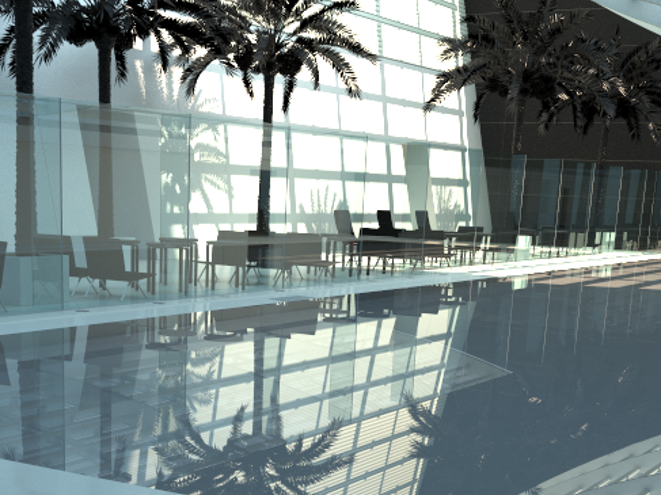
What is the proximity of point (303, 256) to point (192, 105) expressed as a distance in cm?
957

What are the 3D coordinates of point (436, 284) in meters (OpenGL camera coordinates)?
(2.07, -0.73, -23.90)

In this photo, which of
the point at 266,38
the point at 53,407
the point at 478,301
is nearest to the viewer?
the point at 53,407

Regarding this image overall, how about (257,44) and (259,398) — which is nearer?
(259,398)

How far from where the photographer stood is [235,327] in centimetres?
1498

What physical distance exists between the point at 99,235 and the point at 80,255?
47 centimetres

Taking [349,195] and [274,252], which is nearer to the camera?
[274,252]

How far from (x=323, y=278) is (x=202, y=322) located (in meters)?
6.68

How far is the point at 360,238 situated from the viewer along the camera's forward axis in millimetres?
23087

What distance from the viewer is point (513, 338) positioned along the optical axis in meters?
15.0

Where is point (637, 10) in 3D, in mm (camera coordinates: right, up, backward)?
(5723, 4284, -24380)

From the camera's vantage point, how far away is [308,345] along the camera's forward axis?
1352 cm

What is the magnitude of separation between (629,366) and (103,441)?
22.4 feet

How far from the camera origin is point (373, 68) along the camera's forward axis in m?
38.8

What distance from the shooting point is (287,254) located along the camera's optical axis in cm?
2072

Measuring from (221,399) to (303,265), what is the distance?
11.6 meters

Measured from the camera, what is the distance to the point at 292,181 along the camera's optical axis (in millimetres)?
20743

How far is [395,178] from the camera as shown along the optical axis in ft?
79.5

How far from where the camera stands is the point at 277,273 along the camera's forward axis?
67.2 feet

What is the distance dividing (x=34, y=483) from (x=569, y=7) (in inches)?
1581

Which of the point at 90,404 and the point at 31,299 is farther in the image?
the point at 31,299

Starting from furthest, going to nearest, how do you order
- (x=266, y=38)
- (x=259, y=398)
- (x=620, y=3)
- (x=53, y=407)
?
1. (x=266, y=38)
2. (x=620, y=3)
3. (x=259, y=398)
4. (x=53, y=407)

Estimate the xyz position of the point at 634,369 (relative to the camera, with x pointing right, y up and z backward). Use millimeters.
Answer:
(3173, -1272, -12631)
